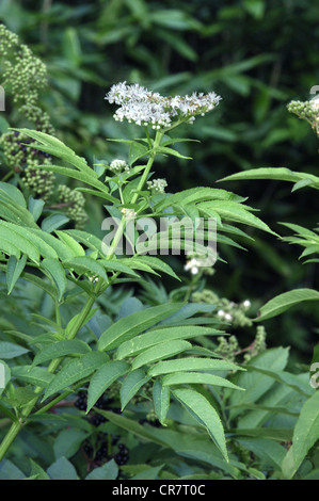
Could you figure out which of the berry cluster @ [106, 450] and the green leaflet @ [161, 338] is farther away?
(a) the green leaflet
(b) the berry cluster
b
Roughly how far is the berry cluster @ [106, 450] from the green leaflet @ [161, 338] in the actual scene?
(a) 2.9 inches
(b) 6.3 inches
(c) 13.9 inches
c
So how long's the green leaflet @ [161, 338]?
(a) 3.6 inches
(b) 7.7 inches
a
